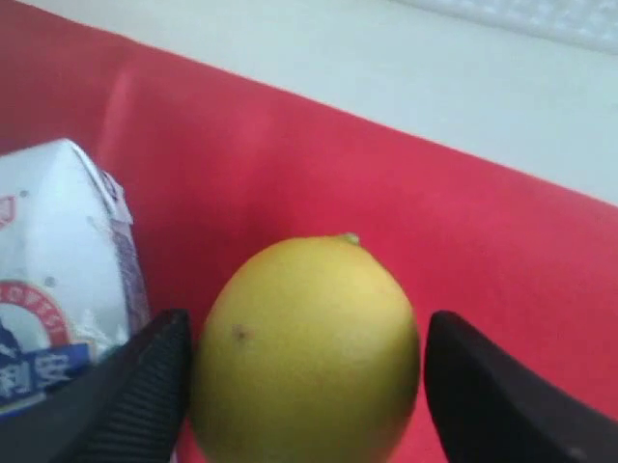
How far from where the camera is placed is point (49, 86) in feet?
0.595

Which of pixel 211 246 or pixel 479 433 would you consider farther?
pixel 211 246

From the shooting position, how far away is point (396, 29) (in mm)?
190

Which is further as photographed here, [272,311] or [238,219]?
[238,219]

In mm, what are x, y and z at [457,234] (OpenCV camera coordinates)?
(48, 7, 154)

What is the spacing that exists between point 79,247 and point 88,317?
0.062 ft

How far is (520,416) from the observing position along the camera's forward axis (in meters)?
0.073

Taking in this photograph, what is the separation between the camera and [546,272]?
0.489 feet

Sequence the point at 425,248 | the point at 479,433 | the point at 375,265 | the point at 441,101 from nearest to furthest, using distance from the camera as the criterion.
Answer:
the point at 479,433 → the point at 375,265 → the point at 425,248 → the point at 441,101

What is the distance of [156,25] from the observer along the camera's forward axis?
19.6 centimetres

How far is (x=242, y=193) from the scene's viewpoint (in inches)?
6.47

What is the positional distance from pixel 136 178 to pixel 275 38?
79 mm

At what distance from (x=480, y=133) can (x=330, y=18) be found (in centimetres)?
7.5

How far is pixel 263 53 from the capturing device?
19.0 cm

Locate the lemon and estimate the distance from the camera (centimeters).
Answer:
(304, 348), 9.4 centimeters

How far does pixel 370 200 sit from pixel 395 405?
0.247 feet

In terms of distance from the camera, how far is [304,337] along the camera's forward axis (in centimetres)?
9.4

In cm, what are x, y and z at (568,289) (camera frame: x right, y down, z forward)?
(8.0, 2.4, 14.7)
